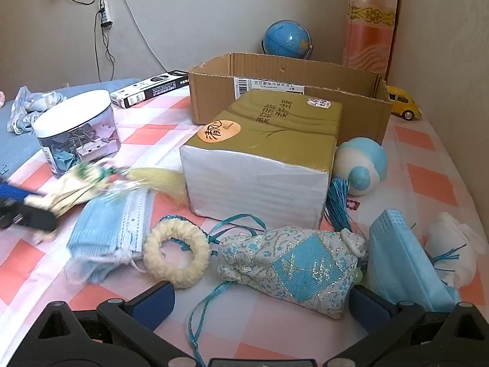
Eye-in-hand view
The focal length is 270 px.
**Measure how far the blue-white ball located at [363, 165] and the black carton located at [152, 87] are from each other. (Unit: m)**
around 0.390m

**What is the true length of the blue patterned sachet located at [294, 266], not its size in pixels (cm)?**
around 7.3cm

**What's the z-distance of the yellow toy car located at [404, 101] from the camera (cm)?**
around 36.3cm

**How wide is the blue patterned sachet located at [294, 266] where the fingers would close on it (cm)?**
around 4.1cm

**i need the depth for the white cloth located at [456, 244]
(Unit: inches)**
around 5.4in

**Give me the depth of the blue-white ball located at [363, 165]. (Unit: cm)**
around 19.5cm

